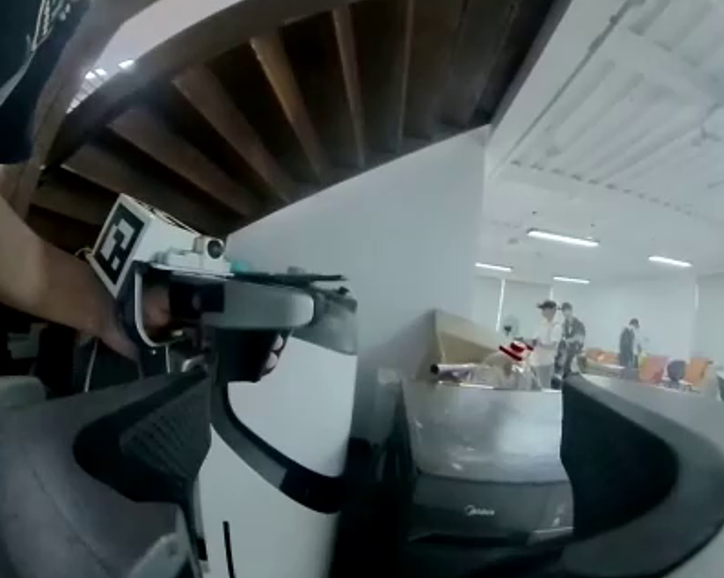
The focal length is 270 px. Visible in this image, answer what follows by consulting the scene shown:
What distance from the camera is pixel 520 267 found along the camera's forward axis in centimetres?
488.7

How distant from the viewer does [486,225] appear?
3812mm

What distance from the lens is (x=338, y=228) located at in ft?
6.000

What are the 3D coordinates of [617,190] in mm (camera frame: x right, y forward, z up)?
(2875, 2224, 999)

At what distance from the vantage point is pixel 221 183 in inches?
54.04

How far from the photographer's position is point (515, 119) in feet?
4.709

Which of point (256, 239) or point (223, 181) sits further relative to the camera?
point (256, 239)

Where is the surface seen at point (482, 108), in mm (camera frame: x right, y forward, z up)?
(870, 1608, 1293)

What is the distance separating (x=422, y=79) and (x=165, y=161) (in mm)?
1313

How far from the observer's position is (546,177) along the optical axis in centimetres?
233.2

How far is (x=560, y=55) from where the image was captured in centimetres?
85.2

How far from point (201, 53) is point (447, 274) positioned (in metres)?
1.764

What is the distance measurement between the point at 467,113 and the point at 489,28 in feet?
2.298

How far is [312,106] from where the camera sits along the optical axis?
1.154 meters

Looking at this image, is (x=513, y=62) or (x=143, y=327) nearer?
(x=143, y=327)

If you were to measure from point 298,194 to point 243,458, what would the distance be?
5.451 feet

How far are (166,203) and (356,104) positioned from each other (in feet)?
3.892

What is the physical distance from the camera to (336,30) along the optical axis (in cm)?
68.6

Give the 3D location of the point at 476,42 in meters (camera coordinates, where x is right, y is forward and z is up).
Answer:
(0.559, 0.955, 1.202)

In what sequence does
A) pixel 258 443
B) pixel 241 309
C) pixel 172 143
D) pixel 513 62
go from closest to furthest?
1. pixel 241 309
2. pixel 258 443
3. pixel 172 143
4. pixel 513 62

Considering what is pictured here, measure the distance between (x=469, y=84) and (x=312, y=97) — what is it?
0.946 m

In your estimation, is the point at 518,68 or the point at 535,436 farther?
the point at 518,68

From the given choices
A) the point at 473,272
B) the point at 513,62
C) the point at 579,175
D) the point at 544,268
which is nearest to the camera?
the point at 513,62
